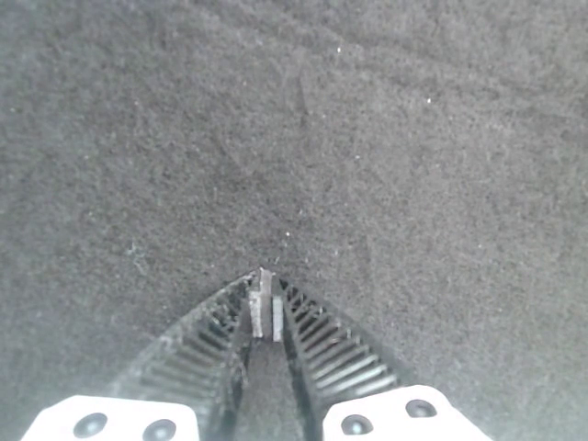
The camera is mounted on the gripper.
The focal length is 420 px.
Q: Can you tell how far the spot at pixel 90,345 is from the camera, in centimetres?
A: Looks like 12.7 centimetres.
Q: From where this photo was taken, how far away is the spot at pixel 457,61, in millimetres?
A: Depth: 120 millimetres.
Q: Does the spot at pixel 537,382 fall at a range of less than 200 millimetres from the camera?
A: yep
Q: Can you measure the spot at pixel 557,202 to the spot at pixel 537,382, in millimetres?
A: 55 millimetres
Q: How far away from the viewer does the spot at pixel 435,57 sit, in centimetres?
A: About 12.0 centimetres from the camera.
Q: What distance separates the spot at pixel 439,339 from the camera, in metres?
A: About 0.126 metres.
